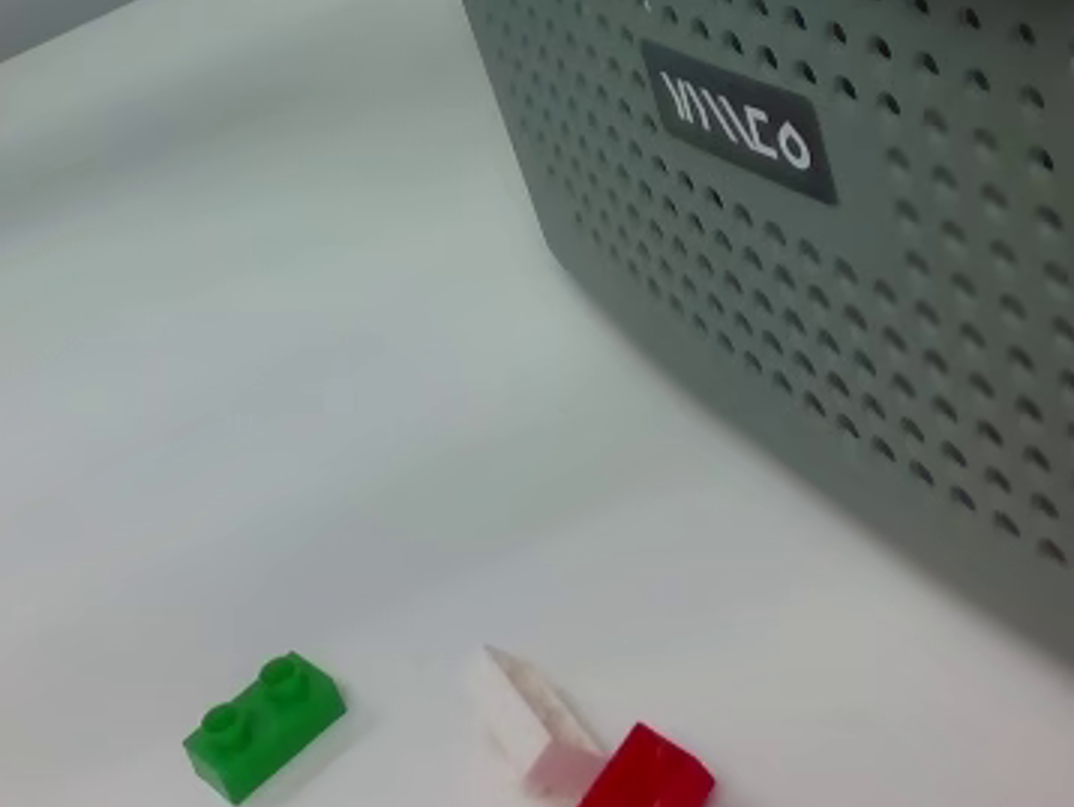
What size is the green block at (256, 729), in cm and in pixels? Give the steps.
Real size ~ 3.2 cm
Edge pixels: (201, 777), (321, 674)
Size in the image = sqrt((321 - 201)**2 + (777 - 674)**2) = 158 px
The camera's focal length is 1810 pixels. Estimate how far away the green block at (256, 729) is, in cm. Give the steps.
Distance = focal length * real size / size in the image = 1810 * 3.2 / 158 = 36.7 cm
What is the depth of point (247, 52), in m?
0.710
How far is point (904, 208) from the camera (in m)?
0.303
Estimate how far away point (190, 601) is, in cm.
43.2
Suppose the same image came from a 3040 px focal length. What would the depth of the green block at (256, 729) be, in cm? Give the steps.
Distance = focal length * real size / size in the image = 3040 * 3.2 / 158 = 61.6 cm
